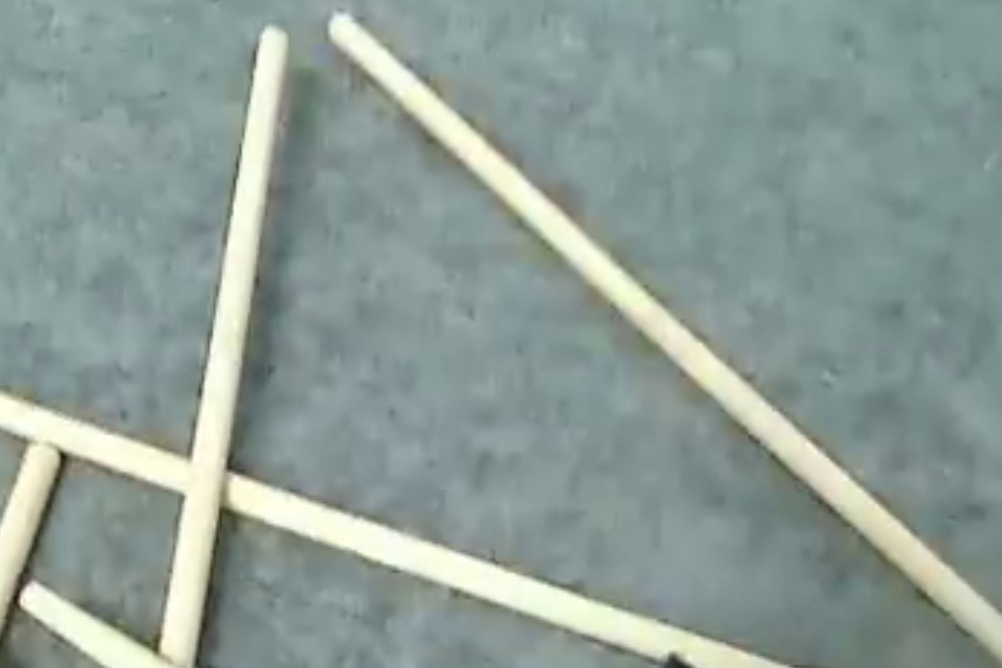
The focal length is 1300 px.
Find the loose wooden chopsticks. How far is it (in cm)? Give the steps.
Location: (228, 369)
Edges: (177, 662), (274, 27)
Apparent span = √((274 - 177)² + (662 - 27)²) = 642 px
True span ≈ 9.0 cm
Distance = focal length × true span / apparent span = 1300 × 9.0 / 642 = 18.2 cm
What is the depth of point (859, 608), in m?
0.171
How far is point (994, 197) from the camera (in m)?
0.186
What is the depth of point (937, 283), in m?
0.183
